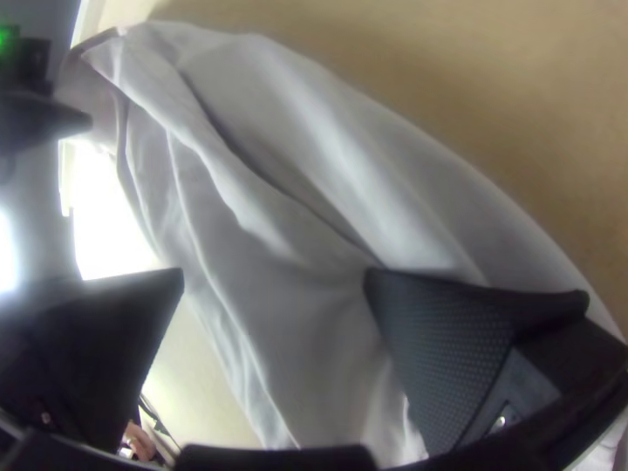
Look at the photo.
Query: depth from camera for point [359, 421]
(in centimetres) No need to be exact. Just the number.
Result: 11
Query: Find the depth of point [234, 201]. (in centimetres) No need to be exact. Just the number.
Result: 12
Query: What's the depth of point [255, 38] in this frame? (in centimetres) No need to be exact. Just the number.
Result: 12
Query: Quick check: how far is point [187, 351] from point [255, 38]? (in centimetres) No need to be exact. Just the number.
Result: 23
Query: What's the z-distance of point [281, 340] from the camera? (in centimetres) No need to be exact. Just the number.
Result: 12
